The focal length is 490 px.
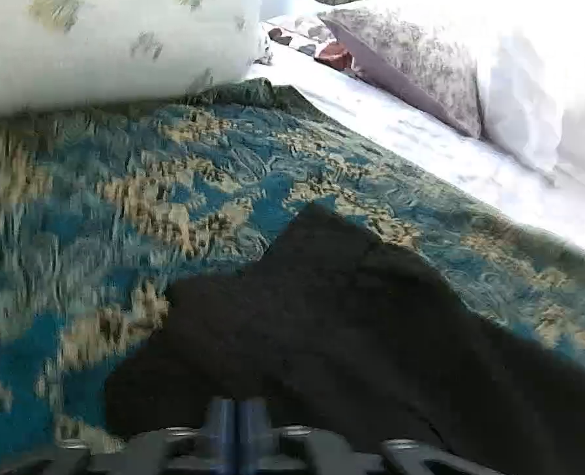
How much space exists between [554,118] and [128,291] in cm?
100.6

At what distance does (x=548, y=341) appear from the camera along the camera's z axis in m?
0.327

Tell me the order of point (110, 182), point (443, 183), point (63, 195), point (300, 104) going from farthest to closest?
point (300, 104), point (443, 183), point (110, 182), point (63, 195)

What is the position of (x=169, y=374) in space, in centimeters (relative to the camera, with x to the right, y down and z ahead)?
(-4.6, 5.2, 17.5)

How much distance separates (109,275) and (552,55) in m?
1.067

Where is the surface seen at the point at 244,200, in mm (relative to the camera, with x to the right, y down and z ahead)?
(-33, -26, 337)

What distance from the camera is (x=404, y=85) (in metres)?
0.995

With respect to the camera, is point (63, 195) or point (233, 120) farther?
point (233, 120)

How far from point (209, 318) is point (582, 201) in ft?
3.154

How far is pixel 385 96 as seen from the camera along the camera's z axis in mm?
976

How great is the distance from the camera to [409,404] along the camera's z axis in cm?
19.0

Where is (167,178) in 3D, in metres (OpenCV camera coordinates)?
(-0.089, -0.044, 0.344)

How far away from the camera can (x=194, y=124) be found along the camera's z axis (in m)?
0.459

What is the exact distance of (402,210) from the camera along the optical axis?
44.0 centimetres

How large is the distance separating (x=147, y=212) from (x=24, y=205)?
0.078 m

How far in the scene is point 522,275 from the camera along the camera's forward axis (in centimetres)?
41.0

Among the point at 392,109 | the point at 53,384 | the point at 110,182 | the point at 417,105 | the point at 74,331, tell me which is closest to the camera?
the point at 53,384

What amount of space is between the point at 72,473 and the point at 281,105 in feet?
1.921

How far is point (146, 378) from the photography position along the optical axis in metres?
0.174

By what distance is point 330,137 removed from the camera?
563 millimetres

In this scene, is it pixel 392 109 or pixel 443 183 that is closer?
pixel 443 183

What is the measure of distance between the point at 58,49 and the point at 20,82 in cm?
4.0

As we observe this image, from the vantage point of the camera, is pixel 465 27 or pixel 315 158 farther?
pixel 465 27
